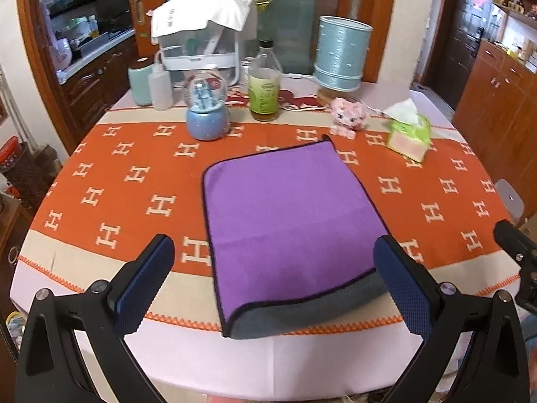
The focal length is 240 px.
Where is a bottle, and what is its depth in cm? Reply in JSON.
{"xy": [265, 68], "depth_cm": 48.6}
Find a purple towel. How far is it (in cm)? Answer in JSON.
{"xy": [292, 224], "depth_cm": 37.4}
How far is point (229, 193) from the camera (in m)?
0.411
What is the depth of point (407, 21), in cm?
62.8
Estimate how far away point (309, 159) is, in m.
0.477
